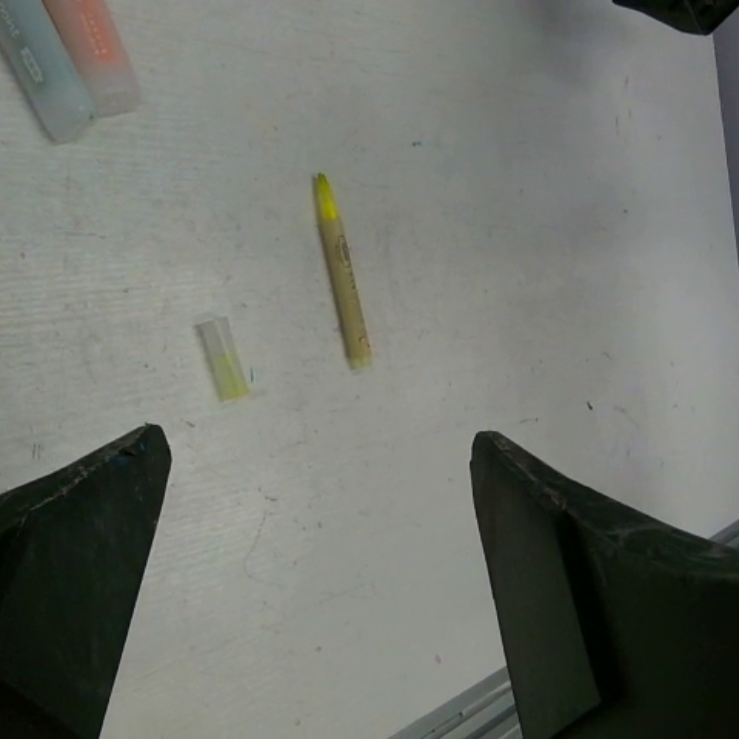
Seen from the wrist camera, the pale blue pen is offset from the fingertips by 4.8 in to the left.
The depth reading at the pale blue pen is 9.4 in.
